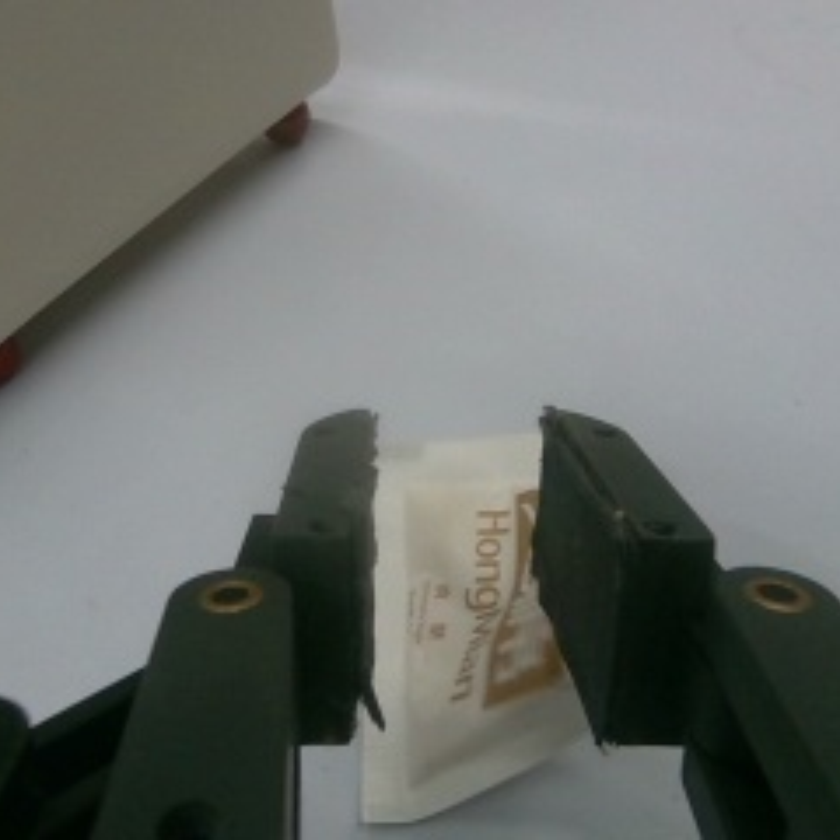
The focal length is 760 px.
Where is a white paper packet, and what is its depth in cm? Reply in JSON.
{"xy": [477, 698], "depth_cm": 11.4}
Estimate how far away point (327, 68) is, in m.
0.237
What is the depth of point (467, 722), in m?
0.122
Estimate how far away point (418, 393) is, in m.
0.177
